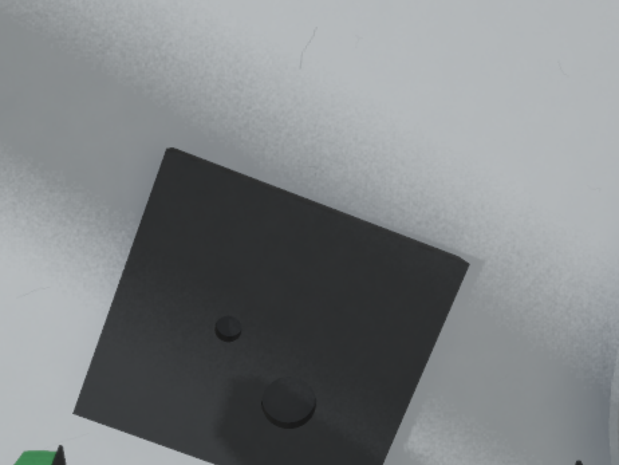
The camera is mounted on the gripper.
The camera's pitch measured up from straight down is 9 deg.
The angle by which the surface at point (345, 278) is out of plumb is 90 deg.
